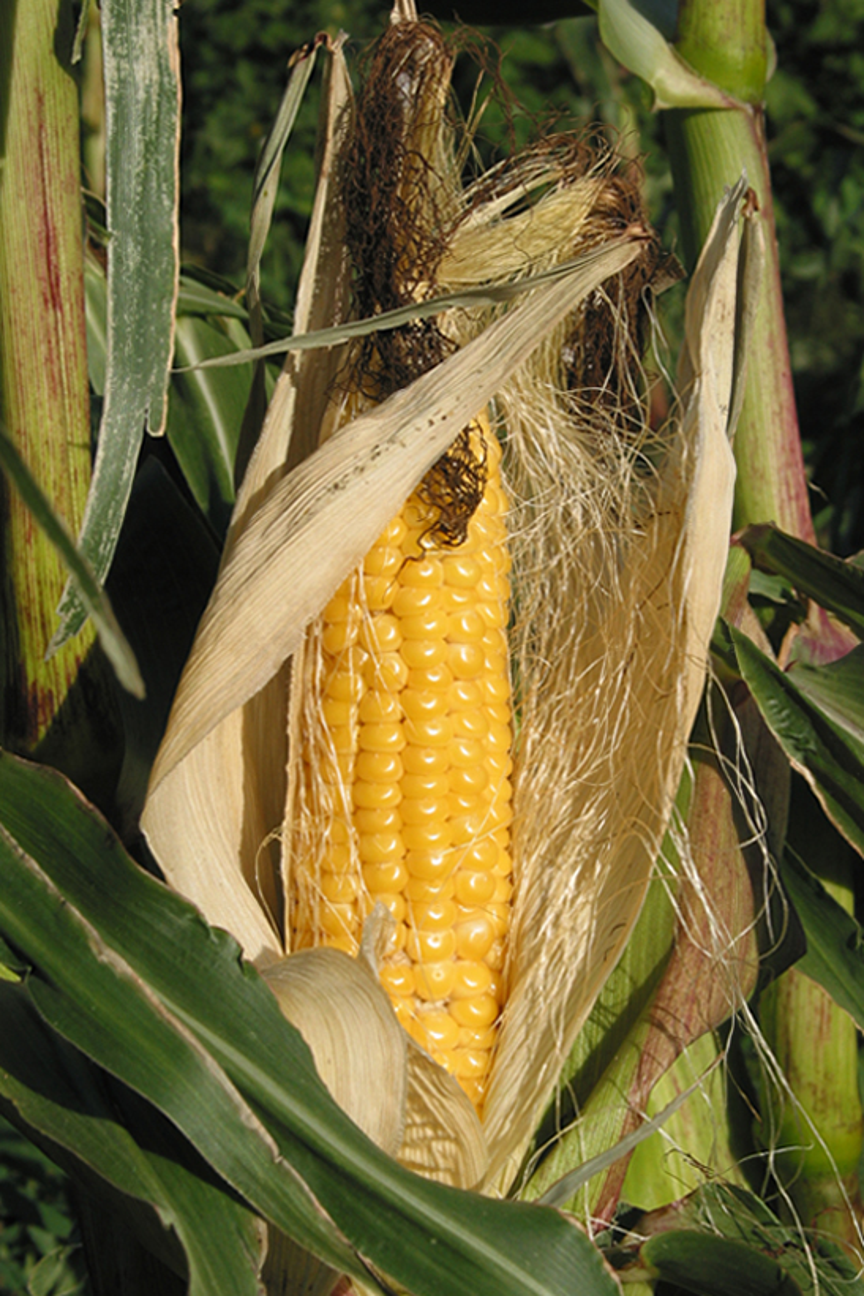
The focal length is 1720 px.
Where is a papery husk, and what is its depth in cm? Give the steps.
Pixel: (602, 681)
Opposite edges: (499, 1187), (736, 192)
Size in pixels = √((736 - 499)² + (1187 - 192)²) = 1023 px
Actual size ≈ 24.2 cm
Distance from the camera = focal length × actual size / size in pixels = 1720 × 24.2 / 1023 = 40.7 cm
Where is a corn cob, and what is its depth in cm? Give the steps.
Pixel: (414, 772)
Opposite edges: (476, 421), (476, 1103)
Size in pixels = 1103 - 421 = 682 px
Actual size ≈ 15.3 cm
Distance from the camera = focal length × actual size / size in pixels = 1720 × 15.3 / 682 = 38.6 cm
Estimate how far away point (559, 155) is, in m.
0.395
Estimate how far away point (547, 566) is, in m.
0.425
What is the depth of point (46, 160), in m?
0.352
